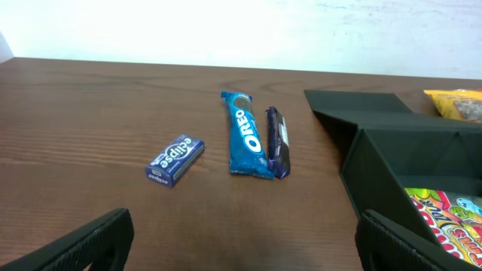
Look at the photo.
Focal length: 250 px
Seen from the camera, does reaching the blue Oreo packet at pixel (248, 161) from its right put the hand between the small blue Eclipse gum packet at pixel (169, 165) and the blue Oreo packet at pixel (248, 161)? Answer: no
Suppose a detector swapped the horizontal pixel positions of the small blue Eclipse gum packet at pixel (169, 165) and the blue Oreo packet at pixel (248, 161), with x growing rightward. Would the x-value it gives the blue Oreo packet at pixel (248, 161) be too small or too large? Answer: too small
